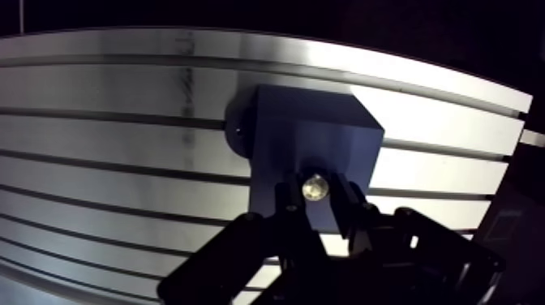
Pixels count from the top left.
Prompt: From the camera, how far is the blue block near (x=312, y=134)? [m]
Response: 0.17

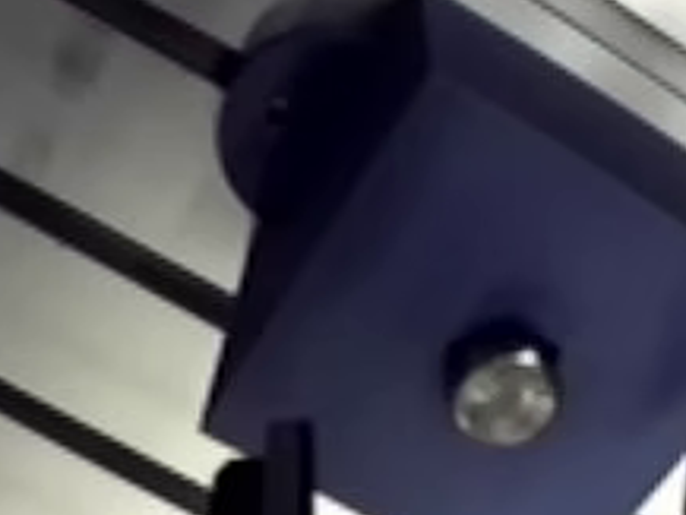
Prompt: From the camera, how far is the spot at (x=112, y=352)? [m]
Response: 0.28

